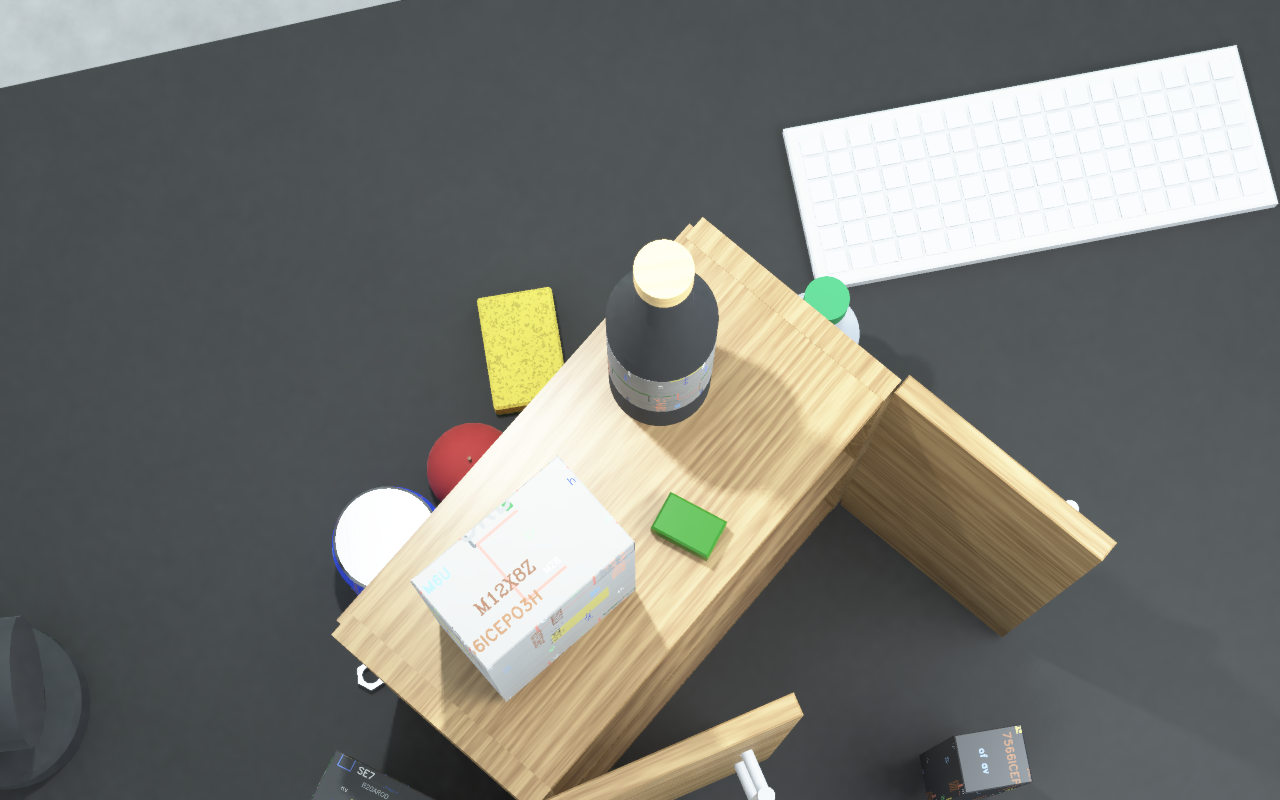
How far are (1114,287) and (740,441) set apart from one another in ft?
1.724

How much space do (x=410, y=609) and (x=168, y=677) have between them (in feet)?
1.435

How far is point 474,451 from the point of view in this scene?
167.8 centimetres

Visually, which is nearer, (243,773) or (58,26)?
(243,773)

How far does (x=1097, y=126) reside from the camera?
178.2 centimetres

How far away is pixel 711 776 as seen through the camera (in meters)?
1.579

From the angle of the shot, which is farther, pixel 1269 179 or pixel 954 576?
pixel 1269 179

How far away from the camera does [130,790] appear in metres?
1.687

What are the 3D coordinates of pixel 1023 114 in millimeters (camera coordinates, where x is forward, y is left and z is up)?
(1781, -294, 219)

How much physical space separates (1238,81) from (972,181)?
0.732 feet

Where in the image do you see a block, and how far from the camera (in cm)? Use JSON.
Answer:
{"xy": [688, 526], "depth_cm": 132.6}

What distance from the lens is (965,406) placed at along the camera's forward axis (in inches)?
68.85

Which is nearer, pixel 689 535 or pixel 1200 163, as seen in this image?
pixel 689 535

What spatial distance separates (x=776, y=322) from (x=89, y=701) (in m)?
0.639

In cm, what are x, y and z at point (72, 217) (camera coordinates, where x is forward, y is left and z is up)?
(178.0, 43.5, 14.0)

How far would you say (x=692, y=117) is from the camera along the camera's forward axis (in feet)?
5.900

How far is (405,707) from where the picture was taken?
5.577 feet

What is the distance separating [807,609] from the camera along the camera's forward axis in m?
1.716
